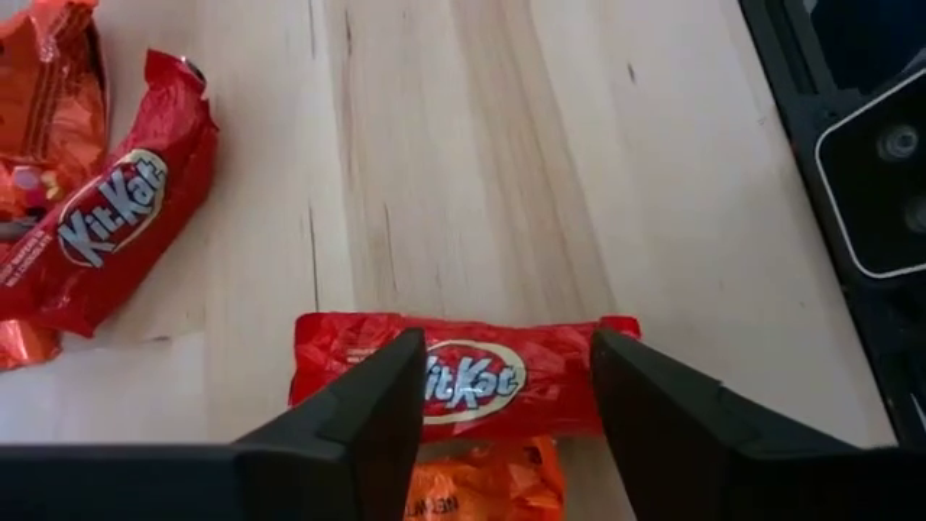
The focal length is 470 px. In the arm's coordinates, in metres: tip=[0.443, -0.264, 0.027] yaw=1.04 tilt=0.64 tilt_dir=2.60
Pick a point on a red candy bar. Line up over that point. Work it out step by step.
Red candy bar: at (463, 379)
Spot straight below the gripper: (508, 349)
Gap right in the image ≈ -0.012 m
Gap up in the image ≈ -0.008 m
Image right, in the arm's axes = (cos(yaw), sin(yaw)) = (cos(1.04), sin(1.04)) = (0.506, 0.862)
Image up, in the arm's axes = (-sin(yaw), cos(yaw)) = (-0.862, 0.506)
Move = gap right * image right + gap up * image up = -0.012 * (0.506, 0.862) + (-0.008) * (-0.862, 0.506) = (0.001, -0.014) m
New position = tip + move = (0.443, -0.264) + (0.001, -0.014) = (0.444, -0.278) m
Distance to move = sqrt(0.001^2 + (-0.014)^2) = 0.014 m
Lined up before the move (within 0.02 m)? 0.014 < 0.02, so yes
